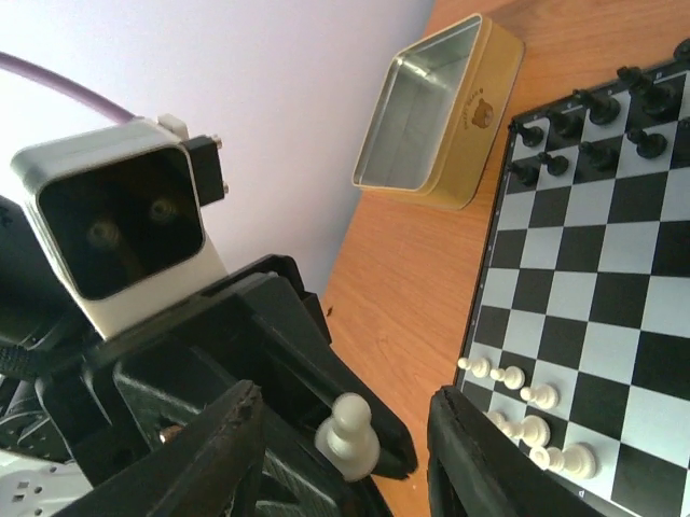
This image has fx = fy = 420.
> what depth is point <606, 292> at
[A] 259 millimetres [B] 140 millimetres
A
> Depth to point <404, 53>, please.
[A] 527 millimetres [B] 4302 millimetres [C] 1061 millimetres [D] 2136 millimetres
A
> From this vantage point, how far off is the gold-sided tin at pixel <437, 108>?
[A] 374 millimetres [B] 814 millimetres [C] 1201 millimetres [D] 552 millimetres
D
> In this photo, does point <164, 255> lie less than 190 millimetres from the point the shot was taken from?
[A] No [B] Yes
B
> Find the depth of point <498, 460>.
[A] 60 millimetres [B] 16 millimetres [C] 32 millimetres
A
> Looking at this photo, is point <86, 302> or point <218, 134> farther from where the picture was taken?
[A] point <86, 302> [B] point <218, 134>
B
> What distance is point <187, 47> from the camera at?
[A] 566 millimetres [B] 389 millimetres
A
